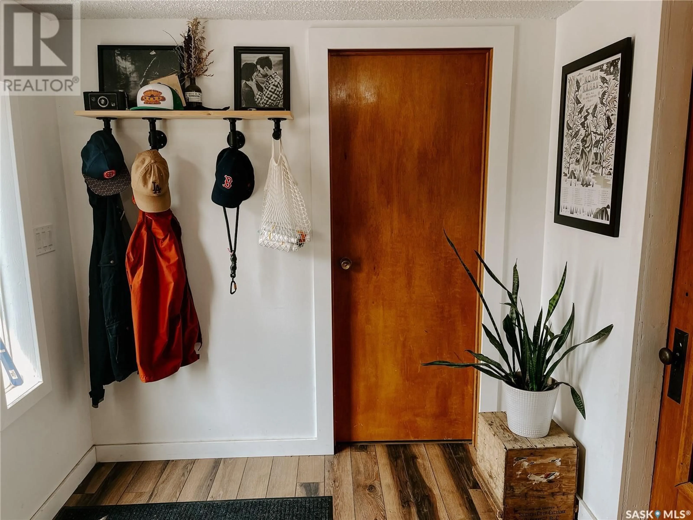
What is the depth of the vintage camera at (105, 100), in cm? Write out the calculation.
Opposite edges: (83, 101), (127, 100)
Real size: about 18.5 cm
Size in the image = sqrt((127 - 83)^2 + (101 - 100)^2) = 44 px
Focal length: about 470 px
Depth = focal length * real size / size in the image = 470 * 18.5 / 44 = 197.6 cm
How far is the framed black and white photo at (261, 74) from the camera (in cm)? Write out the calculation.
Opposite edges: (261, 46), (261, 110)
Real size: about 29.1 cm
Size in the image = 110 - 46 = 64 px
Depth = focal length * real size / size in the image = 470 * 29.1 / 64 = 213.7 cm
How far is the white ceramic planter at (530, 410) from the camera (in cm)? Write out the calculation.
Opposite edges: (503, 390), (558, 390)
Real size: about 23.1 cm
Size in the image = 558 - 503 = 55 px
Depth = focal length * real size / size in the image = 470 * 23.1 / 55 = 197.4 cm
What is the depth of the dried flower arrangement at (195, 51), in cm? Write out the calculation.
Opposite edges: (196, 17), (198, 77)
Real size: about 26.5 cm
Size in the image = sqrt((198 - 196)^2 + (77 - 17)^2) = 60 px
Depth = focal length * real size / size in the image = 470 * 26.5 / 60 = 207.6 cm
